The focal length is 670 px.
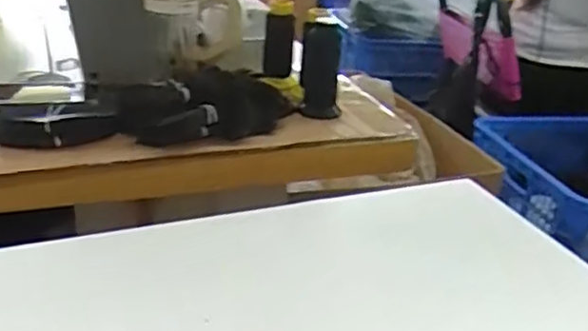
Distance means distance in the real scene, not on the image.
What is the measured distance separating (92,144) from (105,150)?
0.02 m

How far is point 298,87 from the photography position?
907 mm

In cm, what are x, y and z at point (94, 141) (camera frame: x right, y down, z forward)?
(-21.7, -2.6, 72.8)

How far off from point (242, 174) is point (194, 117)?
0.09m

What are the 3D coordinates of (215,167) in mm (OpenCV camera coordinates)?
(-89, 3, 758)

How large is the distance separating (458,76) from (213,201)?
1012 mm

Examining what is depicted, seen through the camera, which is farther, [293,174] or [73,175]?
[293,174]

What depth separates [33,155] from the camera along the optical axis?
70.7 cm

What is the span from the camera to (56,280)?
2.007ft

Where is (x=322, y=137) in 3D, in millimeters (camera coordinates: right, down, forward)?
(33, -33, 793)

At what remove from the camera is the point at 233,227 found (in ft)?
2.13

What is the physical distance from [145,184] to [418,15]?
1216 mm

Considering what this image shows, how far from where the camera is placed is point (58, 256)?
0.60 meters

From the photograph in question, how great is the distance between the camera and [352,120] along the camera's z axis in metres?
0.87

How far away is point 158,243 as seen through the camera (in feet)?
2.07

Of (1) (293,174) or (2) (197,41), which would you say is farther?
(2) (197,41)

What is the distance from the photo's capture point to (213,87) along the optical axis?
2.474 feet

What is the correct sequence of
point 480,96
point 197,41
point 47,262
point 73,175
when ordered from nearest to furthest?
point 47,262 → point 73,175 → point 197,41 → point 480,96

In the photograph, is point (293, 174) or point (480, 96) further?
point (480, 96)

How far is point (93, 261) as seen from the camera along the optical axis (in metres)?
0.62

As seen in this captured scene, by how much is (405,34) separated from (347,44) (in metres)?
0.16

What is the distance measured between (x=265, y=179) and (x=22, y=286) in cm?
29.9

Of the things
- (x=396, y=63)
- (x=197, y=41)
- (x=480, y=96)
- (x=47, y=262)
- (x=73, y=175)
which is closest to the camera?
(x=47, y=262)
